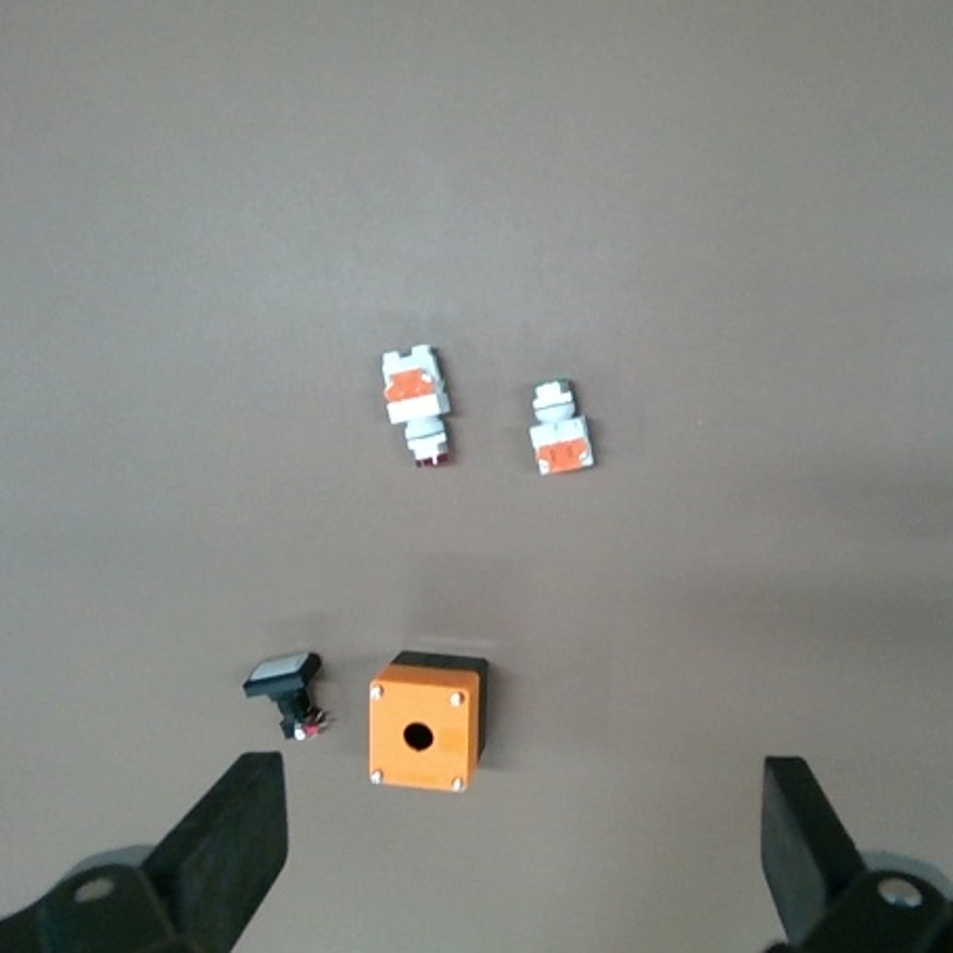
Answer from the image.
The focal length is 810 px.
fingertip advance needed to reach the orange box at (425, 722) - 39.1cm
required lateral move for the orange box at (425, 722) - Left
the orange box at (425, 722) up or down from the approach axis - Down
